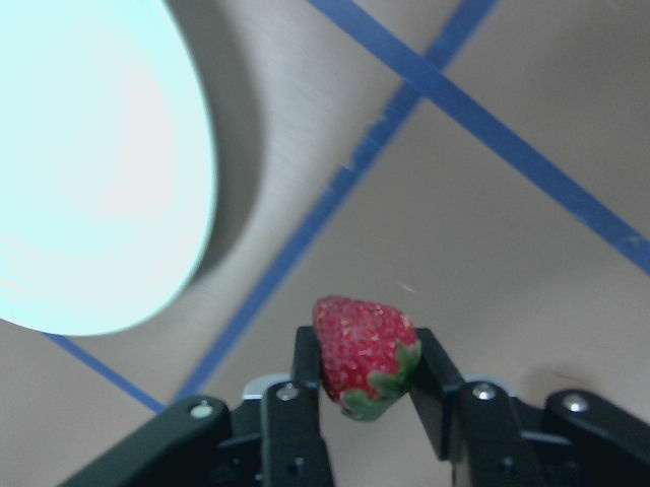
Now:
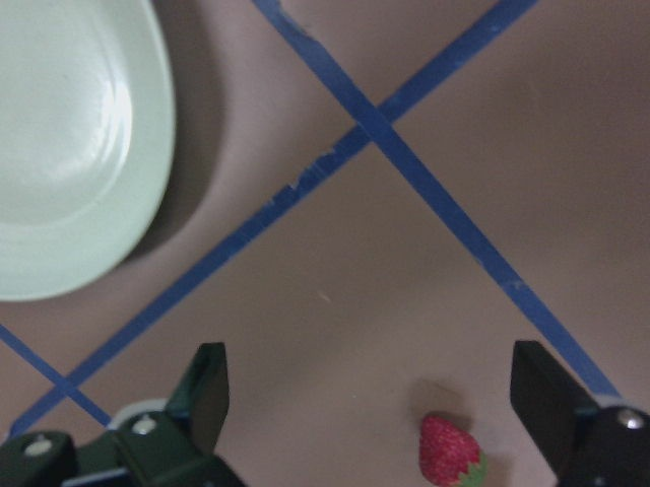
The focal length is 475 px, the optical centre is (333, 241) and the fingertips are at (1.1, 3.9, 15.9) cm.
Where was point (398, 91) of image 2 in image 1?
[443, 31]
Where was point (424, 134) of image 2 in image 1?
[485, 76]
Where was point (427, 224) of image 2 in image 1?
[506, 186]
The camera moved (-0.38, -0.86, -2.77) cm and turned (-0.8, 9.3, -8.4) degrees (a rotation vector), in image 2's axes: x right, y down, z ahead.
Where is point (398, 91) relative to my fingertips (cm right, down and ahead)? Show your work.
In image 1: (443, 31)
Lens distortion: small
With the camera's turn undone = (443, 31) rotated by (0.8, -9.3, 8.4) degrees = (394, 42)
Disparity in y = 42 − 91 = -49 px
Pixels from centre = 42 − 241 = -199 px
Depth = (focal length × move down − pixels from centre × move ahead) / disparity = (475 × (-0.86) − (-199) × (-2.77)) / (-49) = (-408.5 − 551.23) / (-49) = -959.73 / (-49) = 19.6 cm
Right of the camera = (x − centre x) × depth / focal length = (398 − 333) × 19.6 / 475 = 2.7 cm
Down from the camera = (y − centre y) × depth / focal length = (91 − 241) × 19.6 / 475 = -6.2 cm
From the fingertips = (right, down, depth) − fingertips = (2.7, -6.2, 19.6) − (1.1, 3.9, 15.9) = (1.6, -10.1, 3.7) cm
Is that point where the fingertips would close? no
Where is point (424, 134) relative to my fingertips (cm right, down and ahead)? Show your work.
In image 1: (485, 76)
Lens distortion: small
With the camera's turn undone = (485, 76) rotated by (0.8, -9.3, 8.4) degrees = (426, 93)
Disparity in y = 93 − 134 = -41 px
Pixels from centre = 93 − 241 = -148 px
Depth = (focal length × move down − pixels from centre × move ahead) / disparity = (475 × (-0.86) − (-148) × (-2.77)) / (-41) = (-408.5 − 409.96) / (-41) = -818.46 / (-41) = 20.0 cm
Right of the camera = (x − centre x) × depth / focal length = (424 − 333) × 20.0 / 475 = 3.8 cm
Down from the camera = (y − centre y) × depth / focal length = (134 − 241) × 20.0 / 475 = -4.5 cm
From the fingertips = (right, down, depth) − fingertips = (3.8, -4.5, 20.0) − (1.1, 3.9, 15.9) = (2.7, -8.4, 4.1) cm
Is that point where the fingertips would close? no
